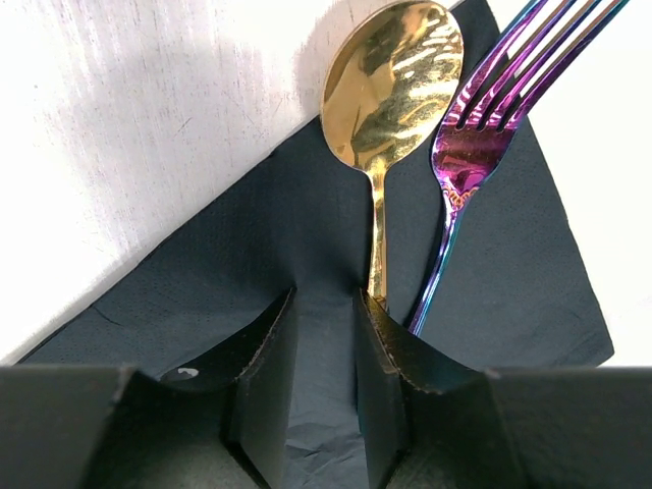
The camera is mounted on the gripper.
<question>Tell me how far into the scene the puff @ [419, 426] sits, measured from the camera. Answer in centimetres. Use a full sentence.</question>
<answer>I can't find the puff in this picture.</answer>
<question>Can the camera see the iridescent purple-to-teal fork right now? Answer yes or no.</question>
<answer>Yes.</answer>
